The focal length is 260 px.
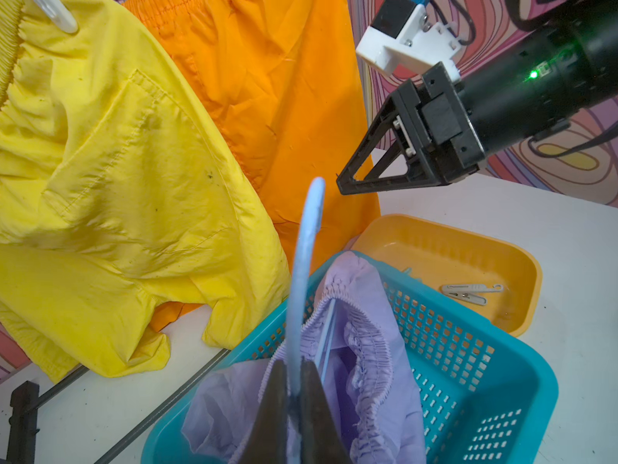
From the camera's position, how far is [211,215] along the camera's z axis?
0.979 feet

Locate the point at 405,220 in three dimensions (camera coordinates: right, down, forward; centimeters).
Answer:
(18.0, -2.0, 50.8)

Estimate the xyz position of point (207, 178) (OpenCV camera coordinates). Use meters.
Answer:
(-0.106, -0.052, 0.260)

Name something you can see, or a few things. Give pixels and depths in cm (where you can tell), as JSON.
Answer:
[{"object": "orange tray", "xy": [518, 265], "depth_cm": 40.3}, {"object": "teal basket", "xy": [479, 362], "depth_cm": 30.8}, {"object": "pale blue hanger", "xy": [304, 248]}, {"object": "lilac shorts", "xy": [365, 289]}]

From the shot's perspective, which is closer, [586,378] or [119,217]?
[119,217]

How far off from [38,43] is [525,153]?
79.1 cm

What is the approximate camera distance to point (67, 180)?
18.3 cm

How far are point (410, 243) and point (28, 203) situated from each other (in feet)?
1.80

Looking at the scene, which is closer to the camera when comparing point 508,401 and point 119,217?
point 119,217

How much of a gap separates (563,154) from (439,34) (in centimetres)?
52.8

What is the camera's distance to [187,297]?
0.43 meters

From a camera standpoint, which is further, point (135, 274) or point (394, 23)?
point (135, 274)

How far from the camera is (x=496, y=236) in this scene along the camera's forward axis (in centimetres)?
50.4

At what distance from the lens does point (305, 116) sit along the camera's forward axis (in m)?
0.36

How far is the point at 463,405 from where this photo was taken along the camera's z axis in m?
0.33

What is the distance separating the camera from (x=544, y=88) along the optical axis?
170mm

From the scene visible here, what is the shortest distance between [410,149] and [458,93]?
4.4 centimetres

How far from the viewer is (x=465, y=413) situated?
32.5 centimetres
